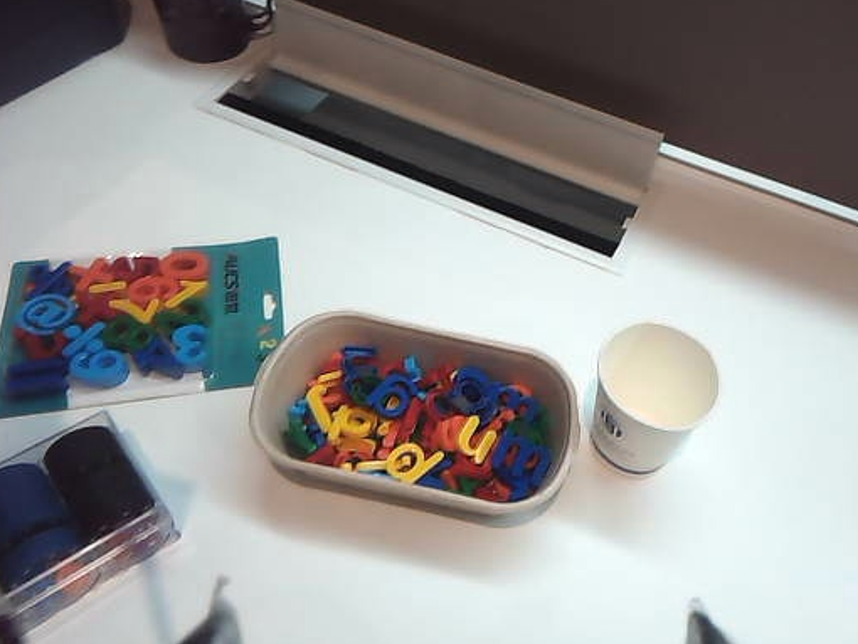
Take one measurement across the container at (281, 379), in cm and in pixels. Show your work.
Physical size ≈ 19.0 cm
Edges: (257, 382), (574, 450)
Apparent size = √((574 − 257)² + (450 − 382)²) = 324 px
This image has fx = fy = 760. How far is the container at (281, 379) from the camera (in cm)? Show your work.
Distance = focal length × physical size ÷ apparent size = 760 × 19.0 ÷ 324 = 44.6 cm
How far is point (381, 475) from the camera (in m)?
0.449
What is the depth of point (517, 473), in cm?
45.6
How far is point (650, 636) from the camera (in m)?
0.435
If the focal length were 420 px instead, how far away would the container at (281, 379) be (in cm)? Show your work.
Distance = focal length × physical size ÷ apparent size = 420 × 19.0 ÷ 324 = 24.6 cm
